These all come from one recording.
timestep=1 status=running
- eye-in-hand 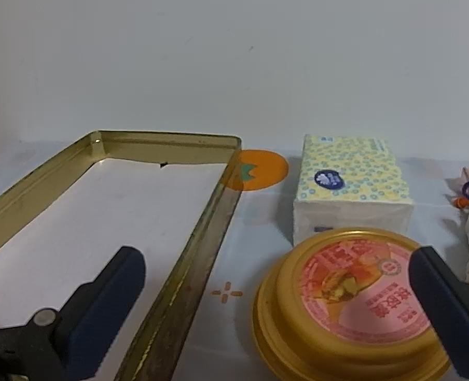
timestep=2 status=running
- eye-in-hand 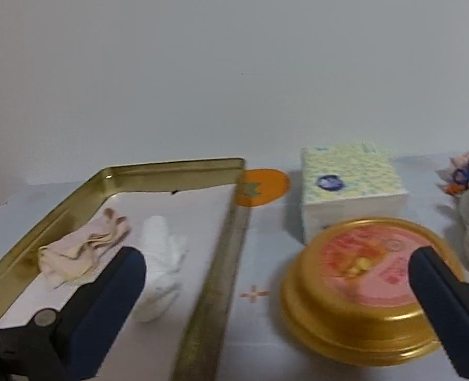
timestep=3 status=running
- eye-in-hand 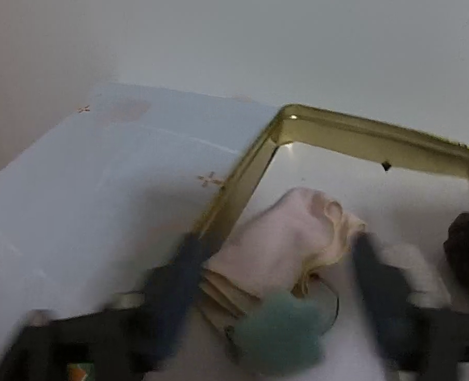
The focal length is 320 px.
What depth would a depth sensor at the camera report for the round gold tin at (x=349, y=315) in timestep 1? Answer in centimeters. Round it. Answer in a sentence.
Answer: The camera is 13 cm from the round gold tin at (x=349, y=315) in timestep 1.
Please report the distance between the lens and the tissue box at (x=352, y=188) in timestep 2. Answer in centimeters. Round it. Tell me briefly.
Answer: Roughly 26 cm.
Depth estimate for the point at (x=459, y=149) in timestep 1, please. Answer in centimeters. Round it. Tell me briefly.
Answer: 36 cm from the camera.
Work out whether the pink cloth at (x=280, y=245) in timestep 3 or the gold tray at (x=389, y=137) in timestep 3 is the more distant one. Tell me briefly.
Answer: Probably the gold tray.
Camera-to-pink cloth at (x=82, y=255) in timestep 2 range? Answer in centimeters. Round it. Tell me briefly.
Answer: Around 28 cm.
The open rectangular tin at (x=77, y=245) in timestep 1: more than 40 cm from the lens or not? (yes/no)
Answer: no
